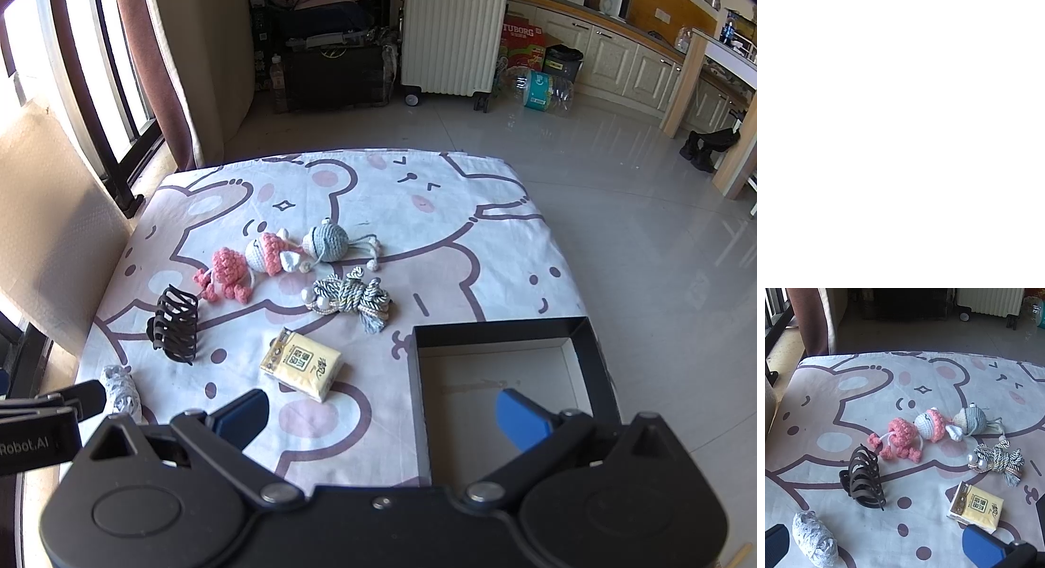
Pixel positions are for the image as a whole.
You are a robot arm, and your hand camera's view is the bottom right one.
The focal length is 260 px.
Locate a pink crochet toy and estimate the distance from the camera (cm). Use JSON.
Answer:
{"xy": [901, 439], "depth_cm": 40.2}

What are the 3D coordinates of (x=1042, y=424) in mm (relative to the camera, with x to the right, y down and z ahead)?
(293, -17, 505)

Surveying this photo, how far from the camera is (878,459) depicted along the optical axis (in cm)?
42.1

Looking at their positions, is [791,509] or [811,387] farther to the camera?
[811,387]

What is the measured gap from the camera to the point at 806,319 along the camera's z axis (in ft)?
2.076

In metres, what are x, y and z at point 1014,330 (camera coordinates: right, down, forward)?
(0.586, -0.529, 1.240)

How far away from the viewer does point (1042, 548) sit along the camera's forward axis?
324 millimetres

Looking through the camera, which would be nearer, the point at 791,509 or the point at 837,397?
the point at 791,509

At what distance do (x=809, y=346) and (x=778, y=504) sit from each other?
50.6cm

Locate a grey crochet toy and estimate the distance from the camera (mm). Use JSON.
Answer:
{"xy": [973, 422], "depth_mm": 441}

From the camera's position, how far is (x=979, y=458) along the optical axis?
0.401 metres

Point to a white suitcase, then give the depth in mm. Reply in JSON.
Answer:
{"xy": [991, 288], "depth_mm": 1113}

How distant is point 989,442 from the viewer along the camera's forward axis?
1.500 ft

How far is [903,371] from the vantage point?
1.927ft

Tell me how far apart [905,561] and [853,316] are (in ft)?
3.921

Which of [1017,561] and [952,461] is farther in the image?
[952,461]

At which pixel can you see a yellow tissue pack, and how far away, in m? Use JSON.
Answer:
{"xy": [978, 506], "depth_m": 0.342}

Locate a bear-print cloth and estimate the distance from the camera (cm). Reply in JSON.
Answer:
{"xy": [911, 385], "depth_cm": 55.9}

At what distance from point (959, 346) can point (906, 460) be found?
778mm

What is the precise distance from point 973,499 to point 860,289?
1.117 metres

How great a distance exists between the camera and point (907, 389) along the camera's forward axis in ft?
1.800

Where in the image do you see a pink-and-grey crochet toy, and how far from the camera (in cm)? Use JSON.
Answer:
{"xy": [931, 425], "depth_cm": 42.3}

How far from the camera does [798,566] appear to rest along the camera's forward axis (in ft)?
0.970
